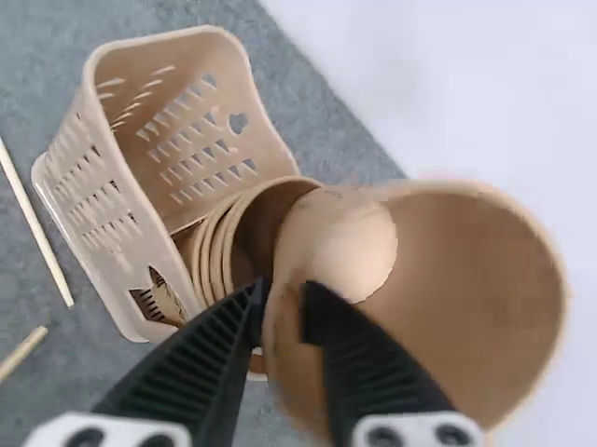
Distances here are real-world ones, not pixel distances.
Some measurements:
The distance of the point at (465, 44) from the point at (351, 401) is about 35.3 centimetres.
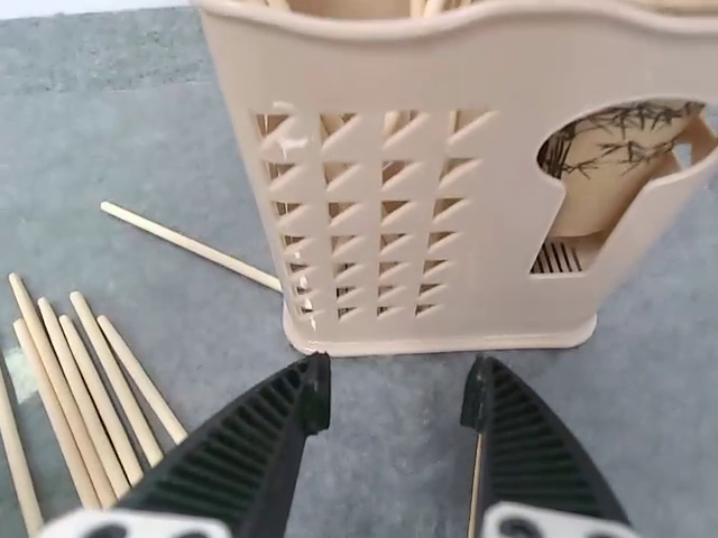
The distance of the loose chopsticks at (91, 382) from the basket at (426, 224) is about 16.6 centimetres.
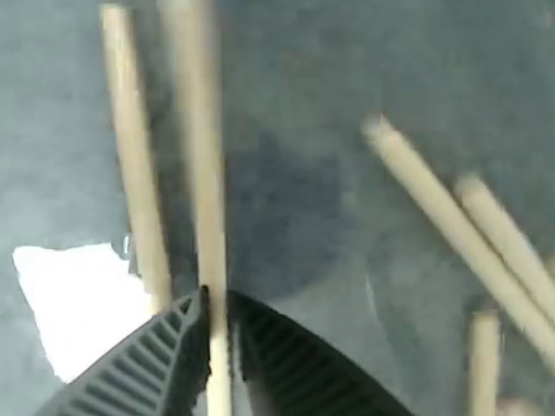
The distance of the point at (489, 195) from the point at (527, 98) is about 1.8 centimetres.
